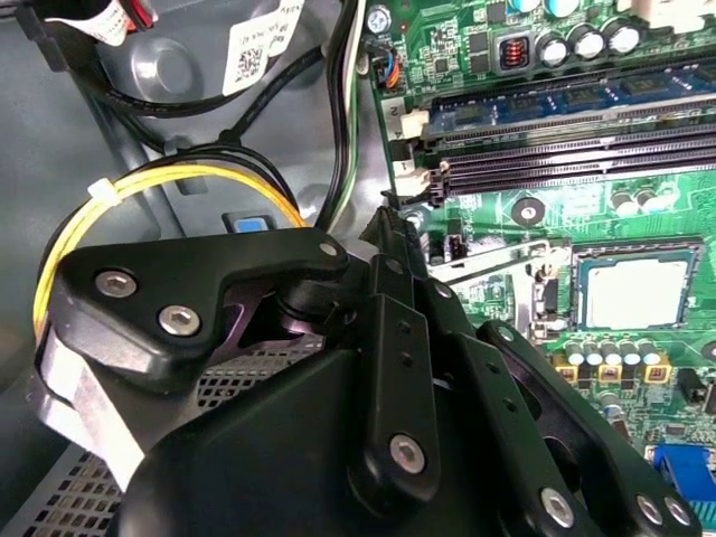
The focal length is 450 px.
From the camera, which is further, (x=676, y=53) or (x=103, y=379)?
(x=676, y=53)

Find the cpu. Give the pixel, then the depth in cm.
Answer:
(638, 293), 16.7 cm

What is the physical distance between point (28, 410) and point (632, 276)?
0.211 meters

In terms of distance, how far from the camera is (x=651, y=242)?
0.161 metres

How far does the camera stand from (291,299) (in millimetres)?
111

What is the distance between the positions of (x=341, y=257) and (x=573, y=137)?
8.8 cm

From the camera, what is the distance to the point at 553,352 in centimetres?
20.1

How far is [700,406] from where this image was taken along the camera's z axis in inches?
8.03

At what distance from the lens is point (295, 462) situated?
0.061 metres

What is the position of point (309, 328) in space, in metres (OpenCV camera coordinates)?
(-0.012, 0.015, 0.111)

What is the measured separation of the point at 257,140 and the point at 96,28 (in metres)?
0.087

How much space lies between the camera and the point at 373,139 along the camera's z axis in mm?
168

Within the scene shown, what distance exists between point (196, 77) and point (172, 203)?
0.201ft

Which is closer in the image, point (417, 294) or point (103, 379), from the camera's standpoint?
point (103, 379)

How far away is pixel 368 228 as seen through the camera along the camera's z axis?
0.516ft

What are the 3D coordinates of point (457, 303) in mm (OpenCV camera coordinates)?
(29, 10, 126)

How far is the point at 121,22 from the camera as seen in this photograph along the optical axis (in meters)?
0.099

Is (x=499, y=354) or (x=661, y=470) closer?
(x=499, y=354)
